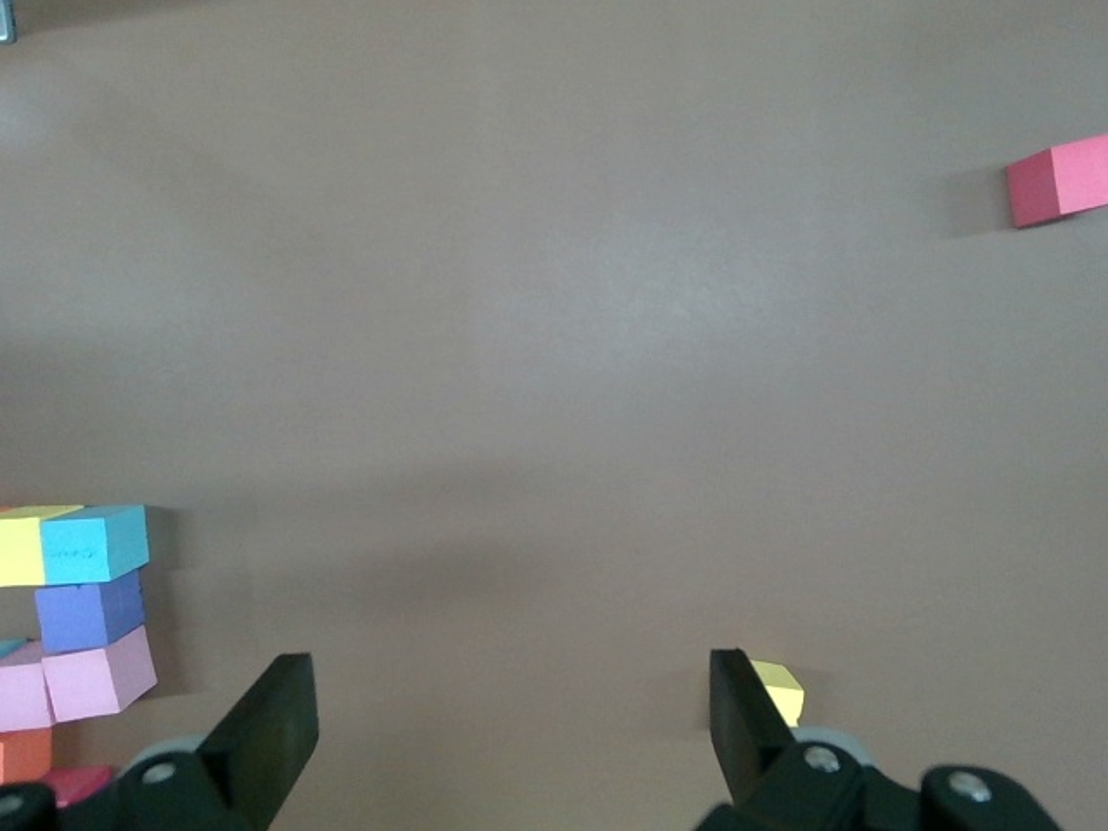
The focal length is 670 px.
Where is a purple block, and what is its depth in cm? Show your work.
Location: (90, 615)
Edges: (85, 585), (97, 646)
Span in pixels = sqrt((97 - 85)**2 + (646 - 585)**2) = 62 px
Actual span ~ 5.8 cm
Depth = focal length * actual span / span in pixels = 670 * 5.8 / 62 = 62.7 cm
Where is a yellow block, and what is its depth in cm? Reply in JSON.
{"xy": [21, 537], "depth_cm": 59.1}
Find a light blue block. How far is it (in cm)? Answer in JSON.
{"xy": [94, 544], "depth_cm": 59.6}
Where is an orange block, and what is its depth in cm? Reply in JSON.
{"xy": [37, 745], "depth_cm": 65.6}
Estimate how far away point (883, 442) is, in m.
0.652
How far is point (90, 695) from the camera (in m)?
0.612
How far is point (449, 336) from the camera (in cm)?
64.5
